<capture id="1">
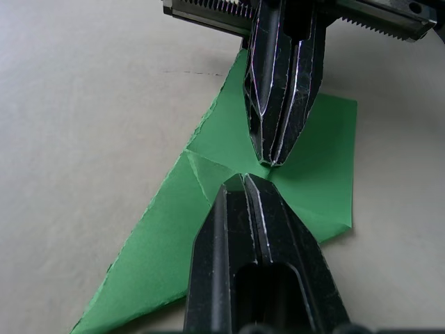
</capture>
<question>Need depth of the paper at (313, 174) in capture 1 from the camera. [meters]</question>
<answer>0.112 m</answer>
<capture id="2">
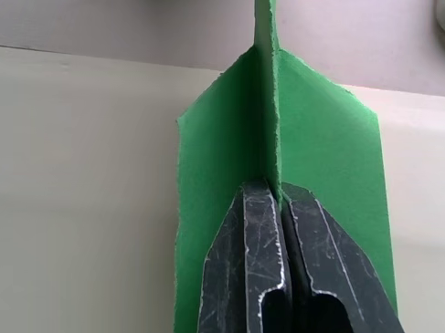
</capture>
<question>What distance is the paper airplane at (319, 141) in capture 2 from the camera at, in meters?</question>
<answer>0.117 m</answer>
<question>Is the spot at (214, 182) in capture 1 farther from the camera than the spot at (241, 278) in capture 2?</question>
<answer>Yes</answer>
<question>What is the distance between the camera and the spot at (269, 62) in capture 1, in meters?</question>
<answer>0.106 m</answer>
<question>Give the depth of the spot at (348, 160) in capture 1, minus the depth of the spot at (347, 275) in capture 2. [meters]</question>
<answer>0.057 m</answer>
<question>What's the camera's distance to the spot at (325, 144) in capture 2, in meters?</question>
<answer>0.117 m</answer>
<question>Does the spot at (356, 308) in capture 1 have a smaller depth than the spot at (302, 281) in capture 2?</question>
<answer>No</answer>
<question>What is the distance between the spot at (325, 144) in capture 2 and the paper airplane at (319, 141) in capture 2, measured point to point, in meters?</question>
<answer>0.002 m</answer>
